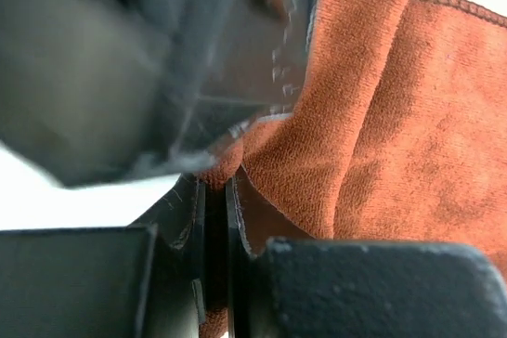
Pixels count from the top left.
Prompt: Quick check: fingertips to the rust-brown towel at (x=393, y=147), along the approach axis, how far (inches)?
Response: about 0.7 inches

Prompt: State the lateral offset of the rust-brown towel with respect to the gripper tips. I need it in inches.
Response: right 3.2 inches

